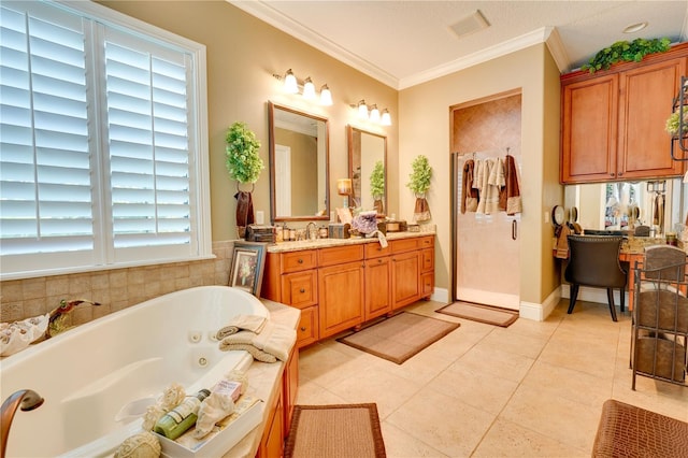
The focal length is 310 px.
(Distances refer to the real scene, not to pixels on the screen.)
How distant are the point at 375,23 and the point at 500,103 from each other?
2.39 metres

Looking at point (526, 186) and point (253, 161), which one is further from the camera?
point (526, 186)

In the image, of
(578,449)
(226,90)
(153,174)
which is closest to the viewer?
(578,449)

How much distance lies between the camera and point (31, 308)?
5.49 ft

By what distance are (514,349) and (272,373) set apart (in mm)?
2329

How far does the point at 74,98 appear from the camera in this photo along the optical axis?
5.91 feet

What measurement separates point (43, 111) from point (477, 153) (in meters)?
4.47

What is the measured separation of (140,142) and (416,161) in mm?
3148

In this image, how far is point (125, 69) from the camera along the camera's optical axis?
79.0 inches

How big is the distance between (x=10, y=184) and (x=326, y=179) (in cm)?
235

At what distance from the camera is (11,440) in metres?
1.14

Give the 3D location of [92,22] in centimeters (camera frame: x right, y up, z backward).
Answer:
(-152, 125, -187)

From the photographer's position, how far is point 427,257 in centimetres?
402

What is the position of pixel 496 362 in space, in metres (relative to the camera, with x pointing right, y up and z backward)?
(1.22, -1.07, -2.48)

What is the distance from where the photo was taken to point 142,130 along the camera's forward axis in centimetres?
208

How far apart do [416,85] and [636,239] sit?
10.4 feet

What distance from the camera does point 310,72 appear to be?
3195 millimetres

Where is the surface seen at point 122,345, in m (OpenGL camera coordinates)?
(-1.26, -0.66, -1.76)

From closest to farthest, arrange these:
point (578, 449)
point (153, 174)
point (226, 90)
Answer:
point (578, 449) < point (153, 174) < point (226, 90)

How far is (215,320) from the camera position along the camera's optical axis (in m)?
2.11

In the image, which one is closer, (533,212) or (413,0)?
(413,0)

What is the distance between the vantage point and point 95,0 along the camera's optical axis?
6.17 ft

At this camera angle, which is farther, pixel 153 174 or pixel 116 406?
pixel 153 174
